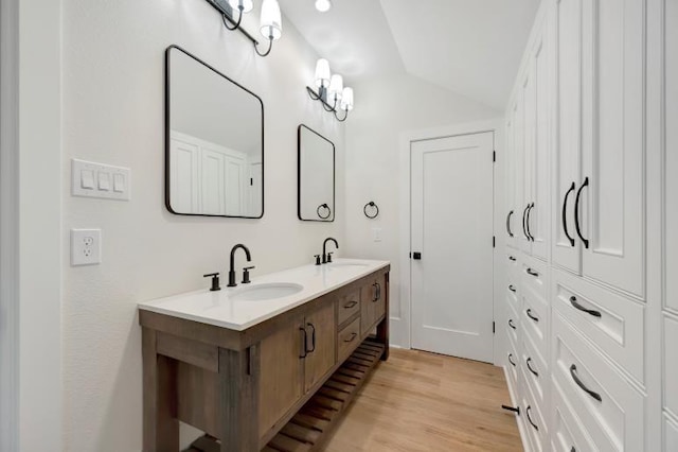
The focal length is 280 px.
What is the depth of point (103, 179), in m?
1.024
